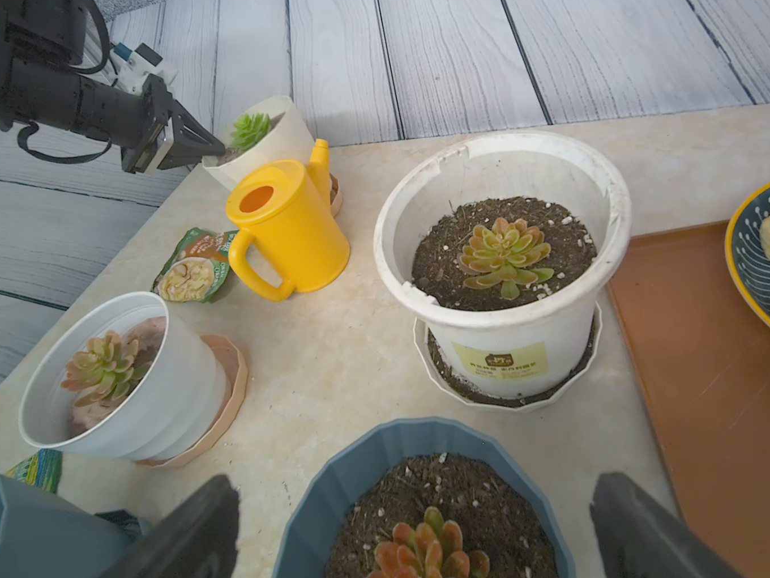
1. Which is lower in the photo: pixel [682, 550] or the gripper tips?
pixel [682, 550]
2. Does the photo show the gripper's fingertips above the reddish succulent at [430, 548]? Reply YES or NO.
YES
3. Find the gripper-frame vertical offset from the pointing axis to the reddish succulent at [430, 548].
down: 10.4 centimeters
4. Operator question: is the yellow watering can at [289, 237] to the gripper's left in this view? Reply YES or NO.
YES
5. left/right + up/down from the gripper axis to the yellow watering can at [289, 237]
left: 13.7 centimeters, down: 6.5 centimeters
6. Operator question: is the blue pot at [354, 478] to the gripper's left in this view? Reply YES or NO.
YES
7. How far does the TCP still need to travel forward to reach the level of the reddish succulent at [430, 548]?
4.2 centimeters
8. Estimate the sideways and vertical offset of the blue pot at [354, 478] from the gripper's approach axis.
left: 3.7 centimeters, down: 10.6 centimeters
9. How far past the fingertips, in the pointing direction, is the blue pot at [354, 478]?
7.7 centimeters
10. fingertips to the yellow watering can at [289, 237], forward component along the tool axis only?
29.8 centimeters
